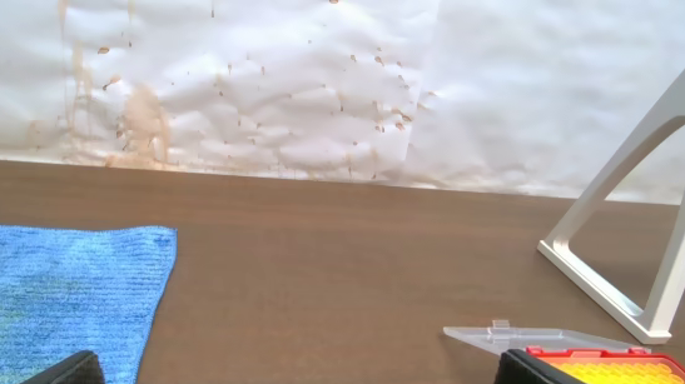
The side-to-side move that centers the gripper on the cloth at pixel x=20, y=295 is 9 in to the left.
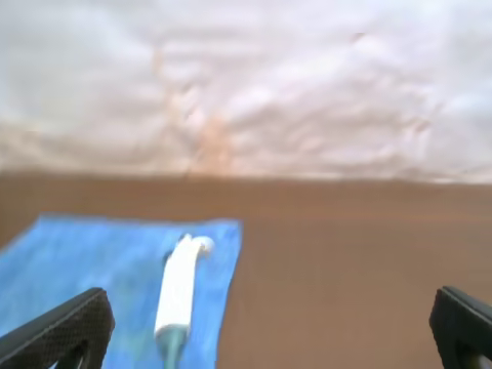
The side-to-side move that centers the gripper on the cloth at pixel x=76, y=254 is 10 in to the left.
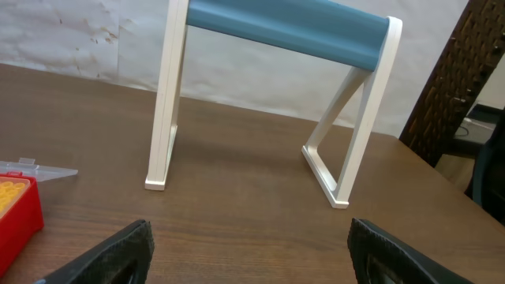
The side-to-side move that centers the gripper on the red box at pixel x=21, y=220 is 8 in to the left.
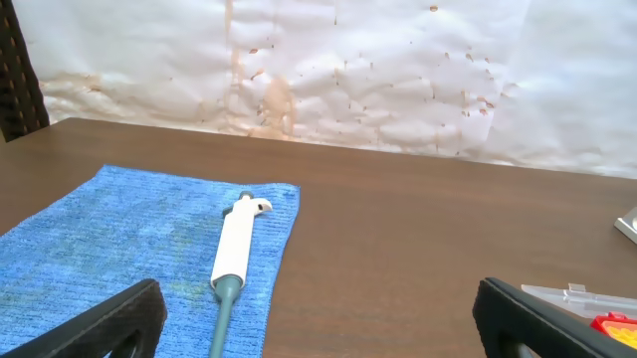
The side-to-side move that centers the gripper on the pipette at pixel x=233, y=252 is 4 in to the left.
